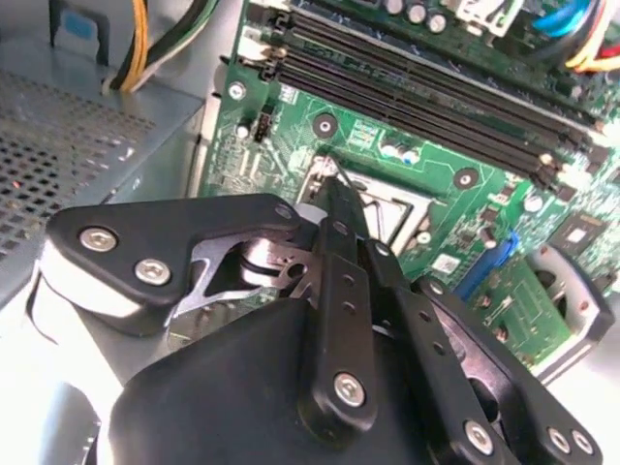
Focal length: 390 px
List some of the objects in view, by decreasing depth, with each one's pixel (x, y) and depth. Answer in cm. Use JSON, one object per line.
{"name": "green expansion card", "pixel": [449, 172], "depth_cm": 19.0}
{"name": "black cable", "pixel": [170, 39], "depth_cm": 15.3}
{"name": "yellow cable", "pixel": [141, 66], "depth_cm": 15.1}
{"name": "yellow cable", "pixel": [139, 16], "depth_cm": 13.0}
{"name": "yellow cable", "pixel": [591, 64], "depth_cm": 12.9}
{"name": "black cable", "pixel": [560, 49], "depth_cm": 12.5}
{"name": "blue cable", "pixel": [568, 26], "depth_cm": 12.3}
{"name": "yellow cable", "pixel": [589, 51], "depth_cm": 12.3}

